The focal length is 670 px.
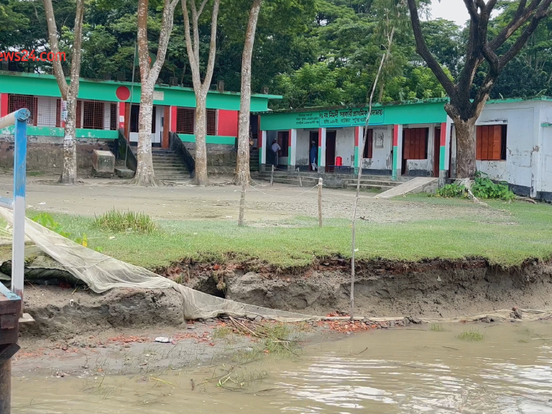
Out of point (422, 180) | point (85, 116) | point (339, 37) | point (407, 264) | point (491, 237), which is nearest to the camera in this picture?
point (407, 264)

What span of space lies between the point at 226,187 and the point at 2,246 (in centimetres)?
1695

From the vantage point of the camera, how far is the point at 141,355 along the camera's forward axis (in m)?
6.40

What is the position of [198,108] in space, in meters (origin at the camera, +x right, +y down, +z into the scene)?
(-2.87, -3.64, 24.89)

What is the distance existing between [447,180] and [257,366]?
19004mm

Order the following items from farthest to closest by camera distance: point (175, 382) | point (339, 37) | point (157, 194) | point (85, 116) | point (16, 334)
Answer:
point (339, 37) → point (85, 116) → point (157, 194) → point (175, 382) → point (16, 334)

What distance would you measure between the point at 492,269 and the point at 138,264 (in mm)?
4980

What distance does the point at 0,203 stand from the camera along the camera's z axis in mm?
4020

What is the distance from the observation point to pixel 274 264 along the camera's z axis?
8.30 metres

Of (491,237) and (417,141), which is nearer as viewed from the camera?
(491,237)

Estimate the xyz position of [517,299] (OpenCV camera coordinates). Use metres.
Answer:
(3.38, 1.29, 9.56)

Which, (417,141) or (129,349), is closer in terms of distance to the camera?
(129,349)

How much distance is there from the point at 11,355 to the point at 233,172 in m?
27.3

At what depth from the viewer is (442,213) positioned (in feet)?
55.0

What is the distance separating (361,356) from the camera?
7.02 metres

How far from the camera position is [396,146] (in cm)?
2638

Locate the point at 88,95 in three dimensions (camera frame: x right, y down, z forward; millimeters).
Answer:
(-8104, -4789, 28786)

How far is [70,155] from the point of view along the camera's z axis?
22370mm

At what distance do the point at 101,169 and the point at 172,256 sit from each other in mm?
19363

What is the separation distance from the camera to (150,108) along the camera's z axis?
22743 millimetres

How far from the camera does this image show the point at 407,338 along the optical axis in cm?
778

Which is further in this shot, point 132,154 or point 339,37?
point 339,37

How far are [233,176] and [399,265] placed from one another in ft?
71.4
